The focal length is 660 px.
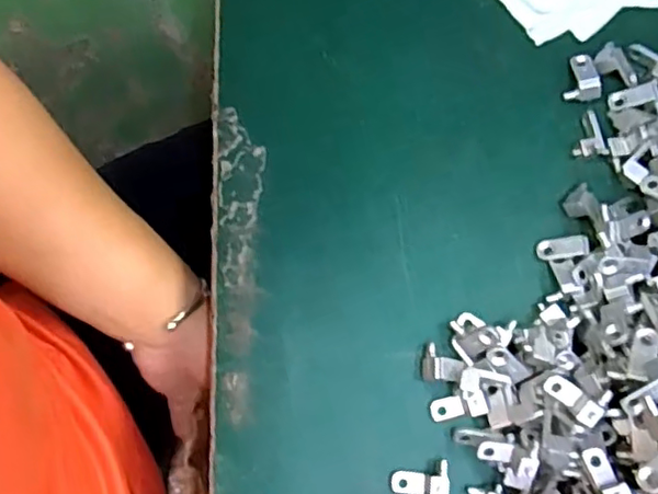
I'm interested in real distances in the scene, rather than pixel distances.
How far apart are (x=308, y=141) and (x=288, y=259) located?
6.1 cm

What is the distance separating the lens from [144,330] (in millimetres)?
342

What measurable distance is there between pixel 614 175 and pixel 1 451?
292 millimetres

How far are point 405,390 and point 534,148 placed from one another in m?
0.136

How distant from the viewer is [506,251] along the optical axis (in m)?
0.322

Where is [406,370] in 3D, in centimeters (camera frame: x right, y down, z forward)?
(3.5, 5.7, 30.5)

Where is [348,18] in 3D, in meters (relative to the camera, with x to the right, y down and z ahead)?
(0.010, -0.118, 0.343)

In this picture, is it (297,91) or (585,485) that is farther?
(297,91)

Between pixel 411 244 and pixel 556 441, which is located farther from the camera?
pixel 411 244

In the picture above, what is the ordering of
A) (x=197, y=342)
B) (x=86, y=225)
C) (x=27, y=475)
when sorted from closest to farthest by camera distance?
1. (x=27, y=475)
2. (x=86, y=225)
3. (x=197, y=342)

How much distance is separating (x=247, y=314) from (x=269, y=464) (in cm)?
6.8

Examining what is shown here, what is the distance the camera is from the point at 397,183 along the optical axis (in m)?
0.326

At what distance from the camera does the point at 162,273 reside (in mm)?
335

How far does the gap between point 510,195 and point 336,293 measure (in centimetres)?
9.9

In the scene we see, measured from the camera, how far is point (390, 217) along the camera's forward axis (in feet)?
1.053

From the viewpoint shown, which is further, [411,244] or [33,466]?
[411,244]

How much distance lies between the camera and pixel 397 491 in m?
0.292

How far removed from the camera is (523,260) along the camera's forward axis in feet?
1.051

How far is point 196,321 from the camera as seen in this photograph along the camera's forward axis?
347 millimetres

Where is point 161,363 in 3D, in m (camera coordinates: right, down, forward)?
(-0.093, 0.064, 0.362)

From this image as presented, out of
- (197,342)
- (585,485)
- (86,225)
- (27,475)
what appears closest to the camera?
(27,475)

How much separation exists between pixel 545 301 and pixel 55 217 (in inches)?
9.21

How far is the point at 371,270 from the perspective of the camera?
0.315 m
